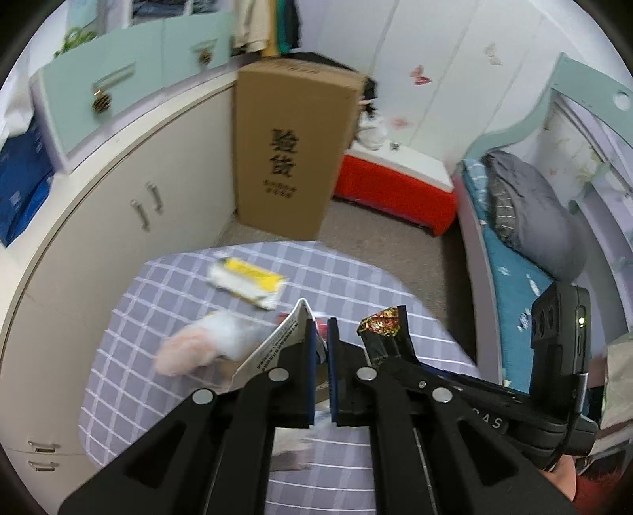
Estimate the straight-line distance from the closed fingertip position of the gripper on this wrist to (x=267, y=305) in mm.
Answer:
203

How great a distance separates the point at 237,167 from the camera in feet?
3.227

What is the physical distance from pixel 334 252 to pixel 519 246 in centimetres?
114.7

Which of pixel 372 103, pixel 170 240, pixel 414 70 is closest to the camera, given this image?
pixel 170 240

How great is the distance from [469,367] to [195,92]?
1.026 m

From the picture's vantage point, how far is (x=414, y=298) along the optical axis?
14.76 inches

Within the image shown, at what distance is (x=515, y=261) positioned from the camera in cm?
95.5

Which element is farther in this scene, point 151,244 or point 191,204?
point 191,204

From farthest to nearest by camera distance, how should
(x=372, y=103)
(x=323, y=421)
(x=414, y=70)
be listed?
(x=372, y=103)
(x=414, y=70)
(x=323, y=421)

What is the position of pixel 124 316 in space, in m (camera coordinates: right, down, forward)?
(-0.281, 0.074, 0.263)

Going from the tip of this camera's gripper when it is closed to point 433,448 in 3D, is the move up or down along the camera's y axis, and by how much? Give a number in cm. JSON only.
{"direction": "down", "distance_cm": 1.9}

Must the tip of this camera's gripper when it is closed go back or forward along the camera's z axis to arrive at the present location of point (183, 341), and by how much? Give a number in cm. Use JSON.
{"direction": "forward", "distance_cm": 10.1}

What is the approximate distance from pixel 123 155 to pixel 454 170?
1.803 meters

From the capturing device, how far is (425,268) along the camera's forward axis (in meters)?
1.360

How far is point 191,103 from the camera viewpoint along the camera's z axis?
0.529 m

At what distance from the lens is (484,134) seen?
1.136 meters

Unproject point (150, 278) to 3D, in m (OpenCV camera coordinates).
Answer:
(-0.257, 0.020, 0.305)

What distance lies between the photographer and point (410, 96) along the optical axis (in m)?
1.123

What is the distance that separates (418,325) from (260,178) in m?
0.915

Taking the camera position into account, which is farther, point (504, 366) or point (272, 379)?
point (504, 366)

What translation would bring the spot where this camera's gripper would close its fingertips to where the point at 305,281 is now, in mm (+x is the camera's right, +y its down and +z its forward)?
(-19, -10, 225)

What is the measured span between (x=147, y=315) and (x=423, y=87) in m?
1.601

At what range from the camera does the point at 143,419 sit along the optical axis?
0.198 metres

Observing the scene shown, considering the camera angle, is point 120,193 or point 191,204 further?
point 191,204

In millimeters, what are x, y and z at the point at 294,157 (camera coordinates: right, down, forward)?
(-96, -426, 895)

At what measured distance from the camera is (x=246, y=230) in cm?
125.8

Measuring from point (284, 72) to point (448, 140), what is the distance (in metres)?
1.179
